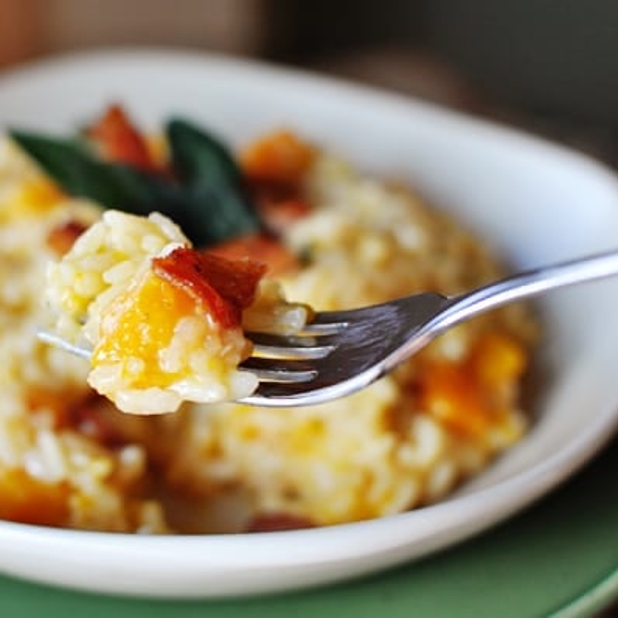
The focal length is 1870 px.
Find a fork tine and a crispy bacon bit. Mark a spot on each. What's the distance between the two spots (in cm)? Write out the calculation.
Fork tine: at (288, 347), depth: about 29.6 cm
Crispy bacon bit: at (213, 281), depth: about 28.7 cm
Gap across the image: about 1.6 cm
Depth gap = 29.6 - 28.7 = 0.9 cm
Total distance = sqrt(gap across the image^2 + depth gap^2) = sqrt(1.6^2 + 0.9^2) = 1.8 cm
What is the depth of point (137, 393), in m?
0.280
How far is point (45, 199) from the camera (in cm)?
40.1
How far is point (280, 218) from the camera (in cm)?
39.4
